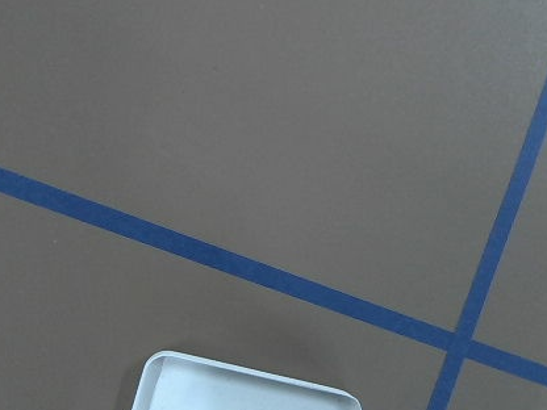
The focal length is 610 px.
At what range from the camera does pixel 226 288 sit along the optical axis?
28.4 centimetres

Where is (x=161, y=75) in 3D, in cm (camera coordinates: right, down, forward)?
(-5.0, -5.8, 27.8)

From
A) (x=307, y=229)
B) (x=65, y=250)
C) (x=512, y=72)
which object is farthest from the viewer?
(x=512, y=72)

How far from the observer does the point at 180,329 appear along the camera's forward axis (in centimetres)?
27.9

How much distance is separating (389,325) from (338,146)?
0.09 m

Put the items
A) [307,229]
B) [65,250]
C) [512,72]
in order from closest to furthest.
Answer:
[65,250] → [307,229] → [512,72]

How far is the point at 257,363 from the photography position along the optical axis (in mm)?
286

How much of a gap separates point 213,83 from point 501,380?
8.19 inches

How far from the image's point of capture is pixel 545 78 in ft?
1.04

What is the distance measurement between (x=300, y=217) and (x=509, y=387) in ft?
0.47

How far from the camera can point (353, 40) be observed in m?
0.30

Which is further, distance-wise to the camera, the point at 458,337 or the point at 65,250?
the point at 458,337

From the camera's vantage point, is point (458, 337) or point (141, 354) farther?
point (458, 337)

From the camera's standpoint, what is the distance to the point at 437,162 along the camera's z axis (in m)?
0.30

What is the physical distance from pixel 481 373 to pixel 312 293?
0.328 ft

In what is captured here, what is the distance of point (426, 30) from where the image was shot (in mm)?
303

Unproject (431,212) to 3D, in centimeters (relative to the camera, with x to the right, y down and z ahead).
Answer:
(7.9, 0.4, 30.4)

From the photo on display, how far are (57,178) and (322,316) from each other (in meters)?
0.14

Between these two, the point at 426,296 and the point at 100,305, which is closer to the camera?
the point at 100,305

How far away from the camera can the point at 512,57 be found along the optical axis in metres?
0.31

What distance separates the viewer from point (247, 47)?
0.939 ft

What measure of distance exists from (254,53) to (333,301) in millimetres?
123

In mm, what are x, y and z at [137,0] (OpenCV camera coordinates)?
(-60, -91, 276)
